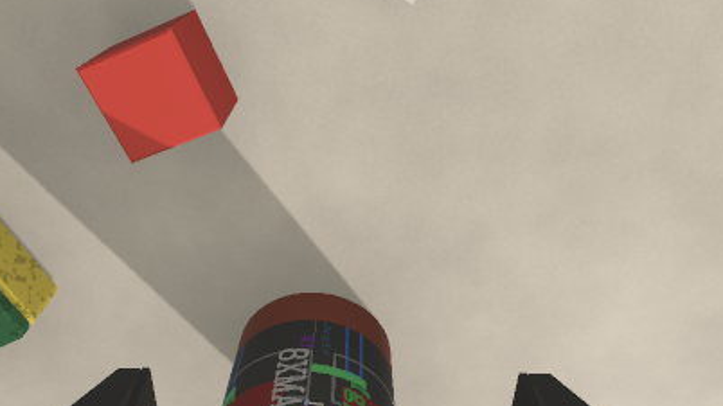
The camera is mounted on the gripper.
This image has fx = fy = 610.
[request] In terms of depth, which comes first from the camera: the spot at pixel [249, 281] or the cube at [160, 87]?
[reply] The cube at [160, 87]
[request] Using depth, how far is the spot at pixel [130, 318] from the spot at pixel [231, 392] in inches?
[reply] 2.2 inches
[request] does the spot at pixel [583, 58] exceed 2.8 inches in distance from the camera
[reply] Yep
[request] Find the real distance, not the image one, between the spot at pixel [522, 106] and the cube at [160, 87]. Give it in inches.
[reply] 3.8 inches
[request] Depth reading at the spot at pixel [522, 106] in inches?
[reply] 6.9 inches
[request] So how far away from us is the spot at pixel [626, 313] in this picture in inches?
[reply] 8.1 inches
